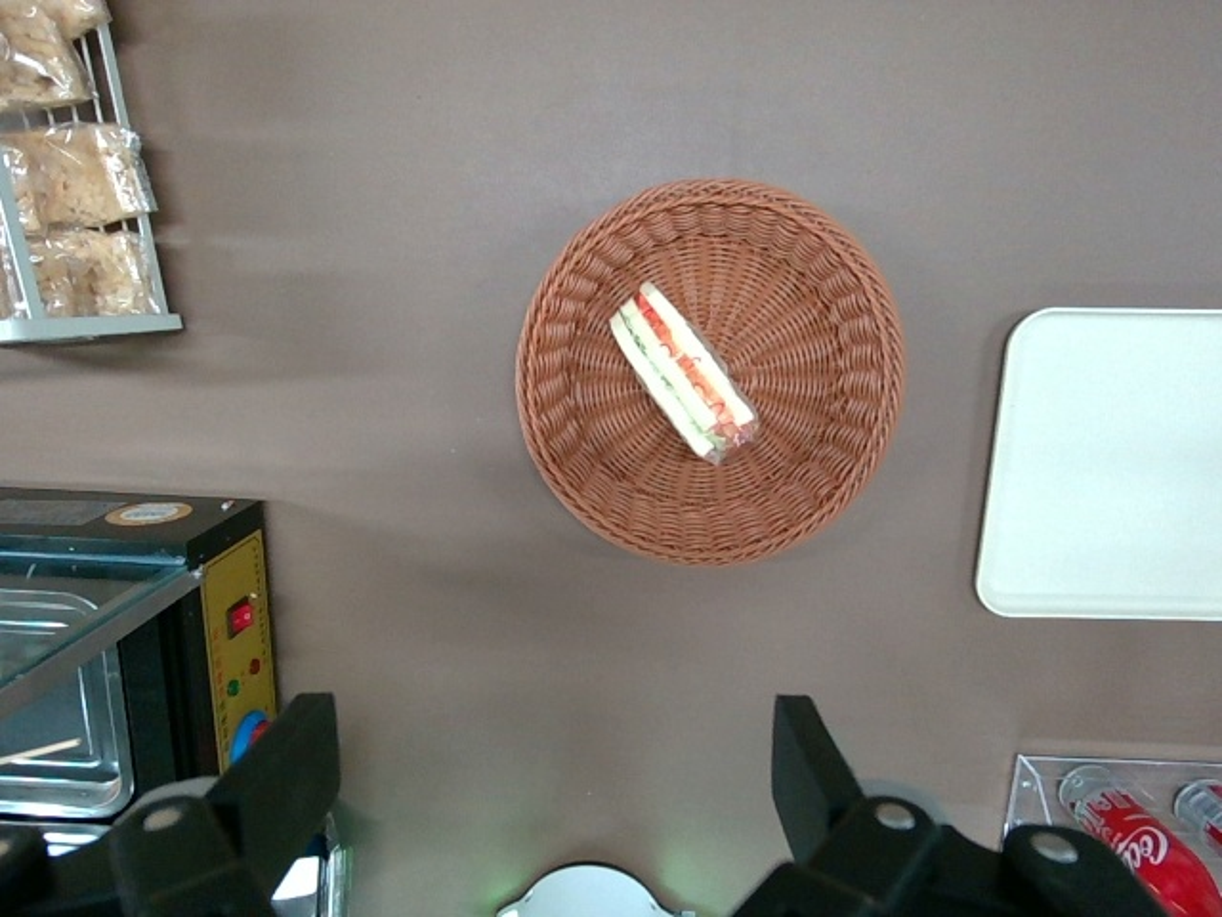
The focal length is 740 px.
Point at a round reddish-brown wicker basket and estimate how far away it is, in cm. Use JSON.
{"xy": [787, 297], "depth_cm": 58.5}
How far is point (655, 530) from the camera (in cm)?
61.0
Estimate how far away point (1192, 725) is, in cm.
67.4
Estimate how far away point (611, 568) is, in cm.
65.8
